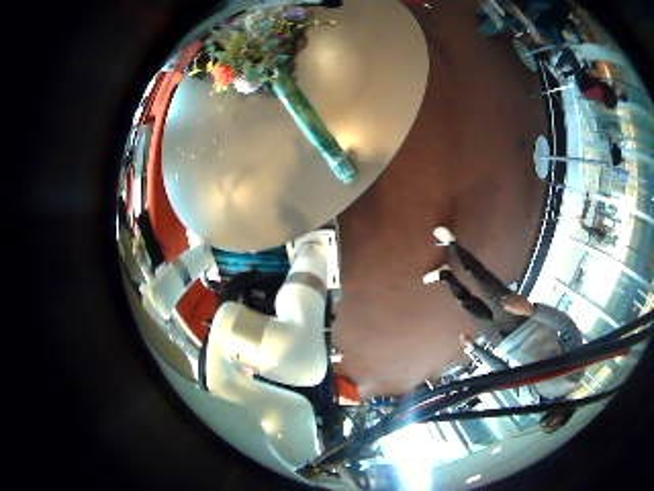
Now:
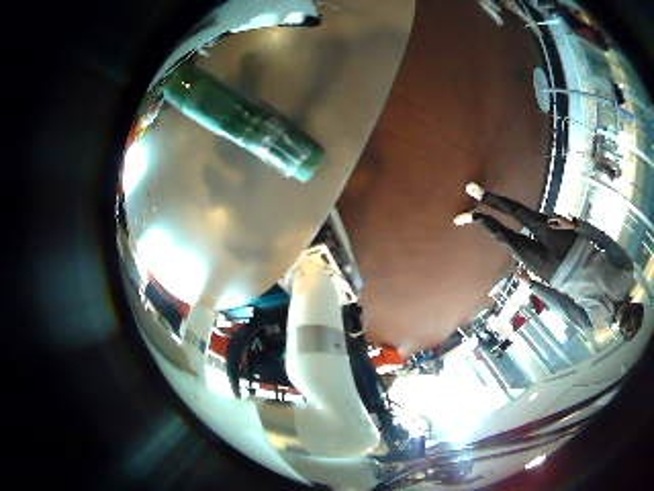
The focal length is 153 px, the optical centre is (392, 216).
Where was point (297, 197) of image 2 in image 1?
[336, 189]
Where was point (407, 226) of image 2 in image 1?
[394, 259]
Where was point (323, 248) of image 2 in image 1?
[331, 233]
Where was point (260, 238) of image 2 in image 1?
[305, 204]
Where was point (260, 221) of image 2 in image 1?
[310, 195]
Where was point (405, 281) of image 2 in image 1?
[381, 314]
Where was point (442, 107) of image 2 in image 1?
[444, 164]
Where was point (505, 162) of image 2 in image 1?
[494, 220]
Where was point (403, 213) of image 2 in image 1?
[393, 247]
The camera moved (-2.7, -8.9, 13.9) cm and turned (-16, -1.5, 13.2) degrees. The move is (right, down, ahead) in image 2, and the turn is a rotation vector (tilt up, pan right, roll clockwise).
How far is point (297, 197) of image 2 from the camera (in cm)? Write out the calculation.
In image 1: (336, 189)
Lens distortion: too large to triangulate
Depth by eye ≈ 14.2 cm
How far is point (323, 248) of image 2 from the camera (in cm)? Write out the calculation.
In image 1: (331, 233)
Lens distortion: small
Corrected for the turn = (331, 233) rotated by (16, 1.5, -13.2) degrees = (336, 203)
Parallax in y = 203 - 248 = -45 px
Pixels from centre = 203 - 216 = -13 px
Depth = (focal length × move down - pixels from centre × move ahead) / parallax = (153 × (-8.9) - (-13) × 13.9) / (-45) = (-1361.7 - (-180.7)) / (-45) = -1181 / (-45) = 26.2 cm
